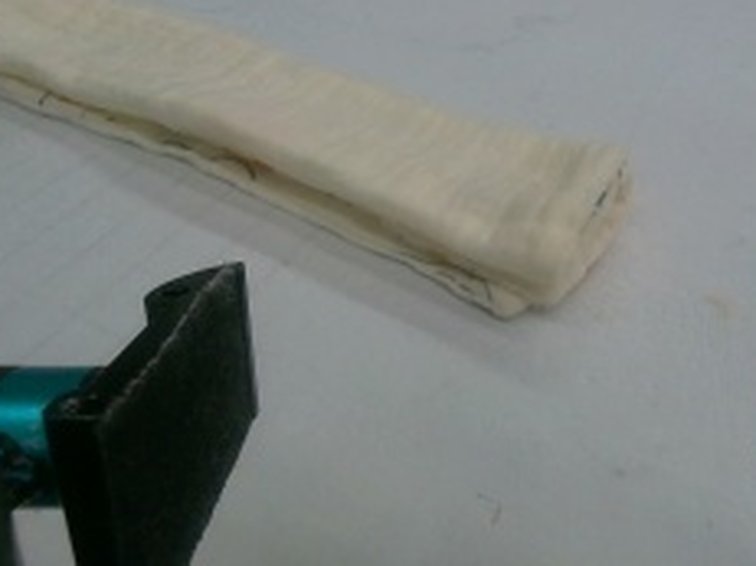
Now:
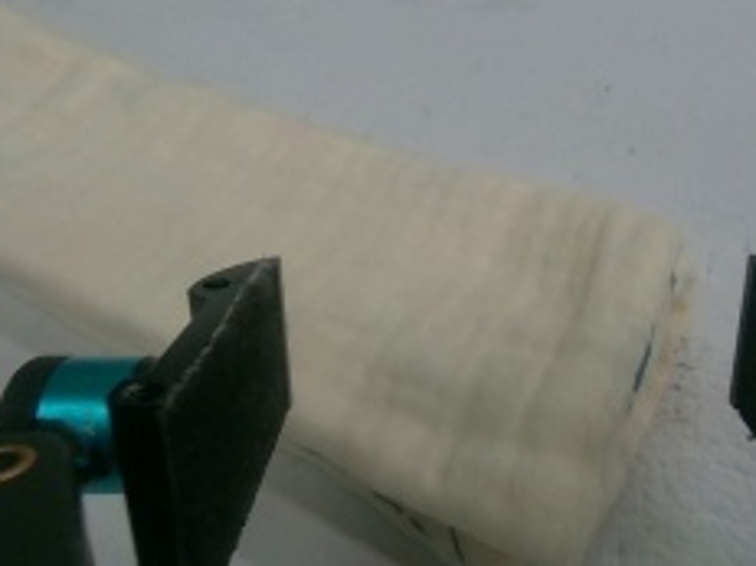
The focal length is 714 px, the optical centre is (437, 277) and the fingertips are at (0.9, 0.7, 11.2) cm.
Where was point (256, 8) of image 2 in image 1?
[316, 37]
